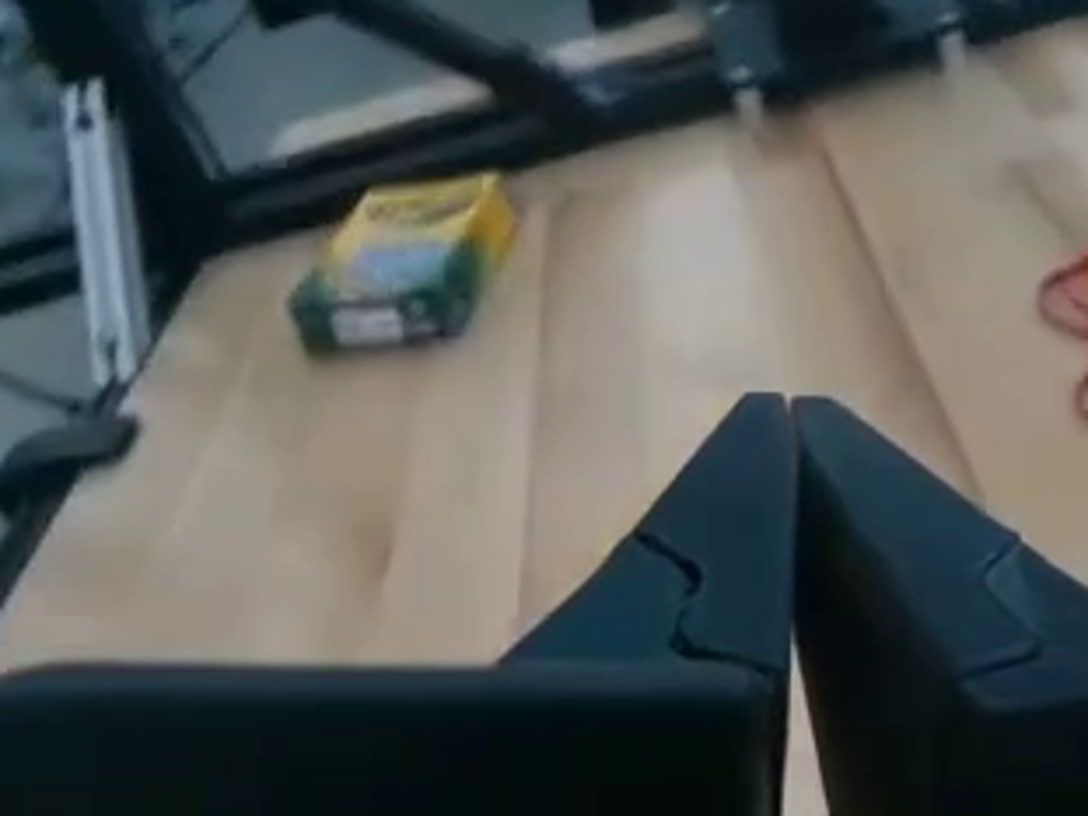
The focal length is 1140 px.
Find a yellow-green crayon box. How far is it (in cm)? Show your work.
Position in the image: (393, 288)
Edges: (308, 276), (506, 251)
Apparent size = sqrt((506 - 308)**2 + (276 - 251)**2) = 200 px
True size ~ 8.7 cm
Depth = focal length * true size / apparent size = 1140 * 8.7 / 200 = 49.6 cm
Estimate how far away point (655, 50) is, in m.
0.662
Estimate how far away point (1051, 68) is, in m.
0.545
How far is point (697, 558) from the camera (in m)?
0.071
